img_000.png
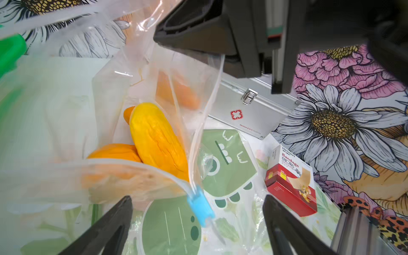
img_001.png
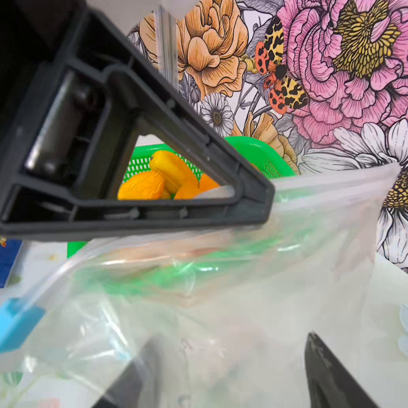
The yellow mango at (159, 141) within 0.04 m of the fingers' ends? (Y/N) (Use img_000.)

N

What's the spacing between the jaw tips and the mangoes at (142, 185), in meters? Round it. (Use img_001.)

It's 0.32 m.

